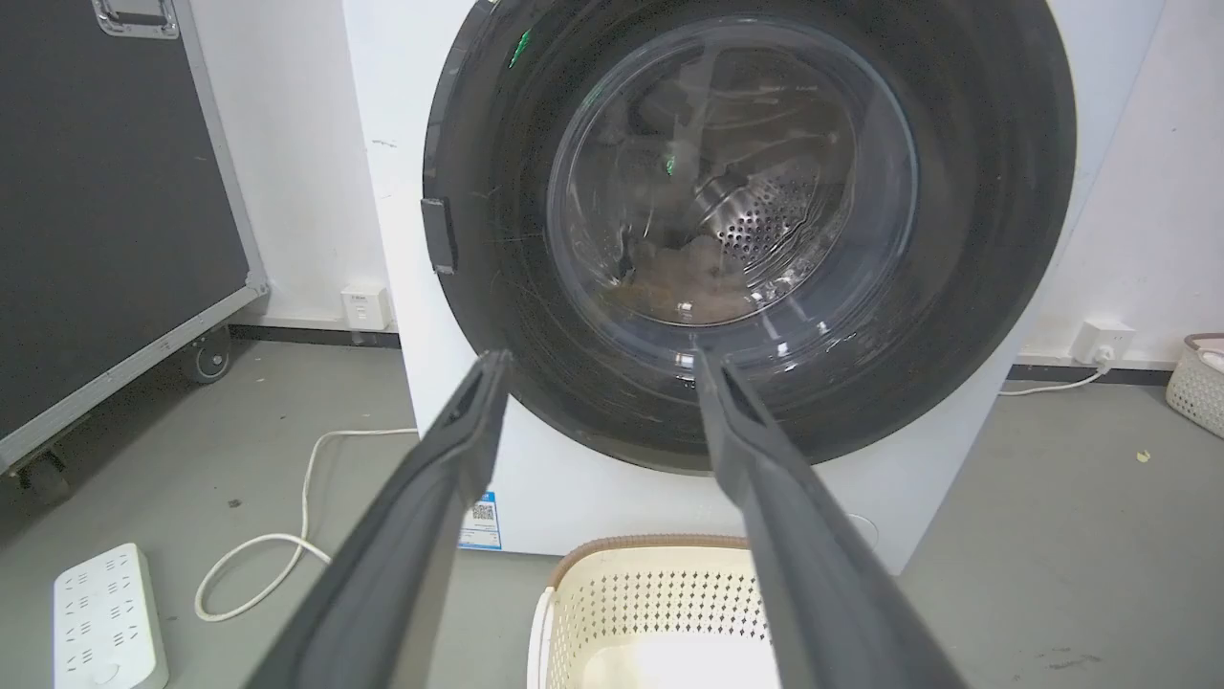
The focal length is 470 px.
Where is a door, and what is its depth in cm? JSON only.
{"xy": [974, 238], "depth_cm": 35.7}
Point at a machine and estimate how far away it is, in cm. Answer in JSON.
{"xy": [391, 191], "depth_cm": 40.3}
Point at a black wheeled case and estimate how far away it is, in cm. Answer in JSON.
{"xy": [95, 191], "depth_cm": 69.1}
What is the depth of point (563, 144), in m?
0.392
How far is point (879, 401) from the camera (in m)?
0.426
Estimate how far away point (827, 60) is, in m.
0.350
